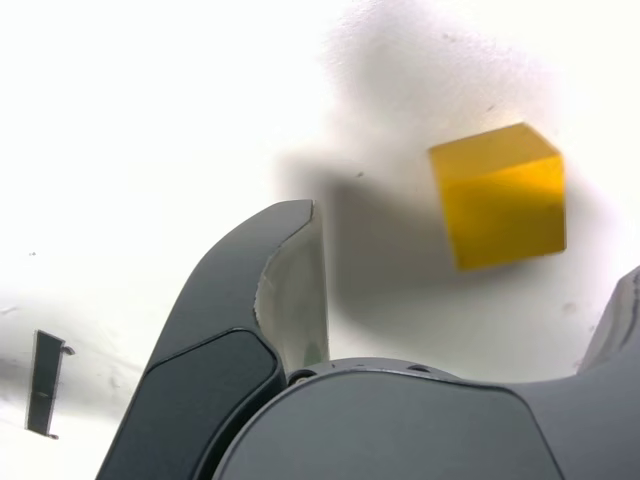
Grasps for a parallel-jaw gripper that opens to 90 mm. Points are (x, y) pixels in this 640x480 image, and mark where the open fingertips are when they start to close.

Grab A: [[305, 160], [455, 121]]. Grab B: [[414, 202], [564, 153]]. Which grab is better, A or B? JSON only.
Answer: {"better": "B", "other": "slips"}

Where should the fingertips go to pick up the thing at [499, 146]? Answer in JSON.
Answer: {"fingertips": [[411, 204], [568, 167]]}

